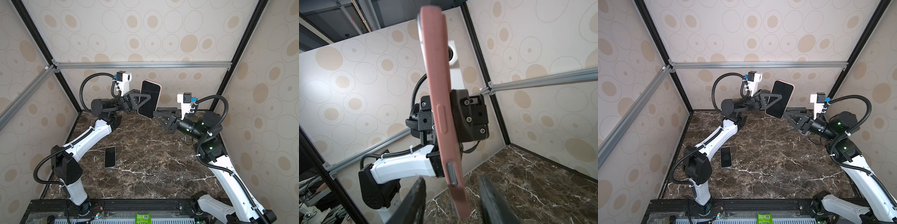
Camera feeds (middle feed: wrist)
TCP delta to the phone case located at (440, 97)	left 0.7 centimeters; up 6.3 centimeters; forward 0.5 centimeters
